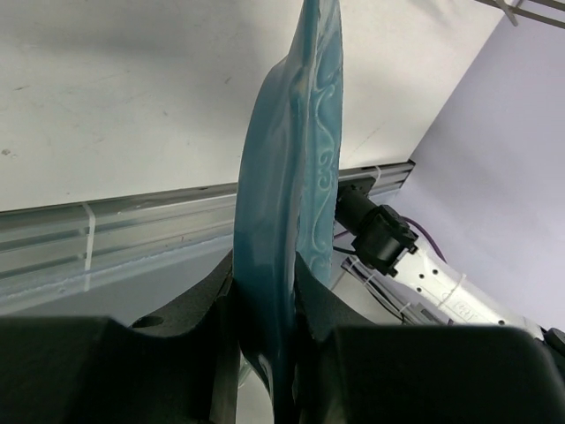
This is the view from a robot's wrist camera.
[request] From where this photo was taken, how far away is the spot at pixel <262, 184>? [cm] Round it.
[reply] 10cm
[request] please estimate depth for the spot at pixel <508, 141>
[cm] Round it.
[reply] 65cm
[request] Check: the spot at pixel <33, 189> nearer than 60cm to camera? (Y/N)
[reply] Y
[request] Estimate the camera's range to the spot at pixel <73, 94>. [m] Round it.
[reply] 0.21m
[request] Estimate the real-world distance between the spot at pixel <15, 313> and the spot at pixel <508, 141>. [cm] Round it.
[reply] 79cm
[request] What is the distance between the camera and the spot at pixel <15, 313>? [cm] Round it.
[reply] 28cm
